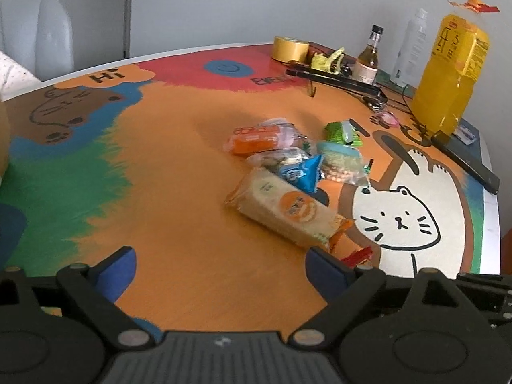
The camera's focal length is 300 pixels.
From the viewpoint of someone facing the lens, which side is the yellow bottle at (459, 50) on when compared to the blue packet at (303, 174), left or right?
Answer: left
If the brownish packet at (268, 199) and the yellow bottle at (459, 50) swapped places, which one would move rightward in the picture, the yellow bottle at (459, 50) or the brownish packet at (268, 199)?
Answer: the brownish packet
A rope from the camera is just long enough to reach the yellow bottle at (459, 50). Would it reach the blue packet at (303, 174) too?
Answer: yes
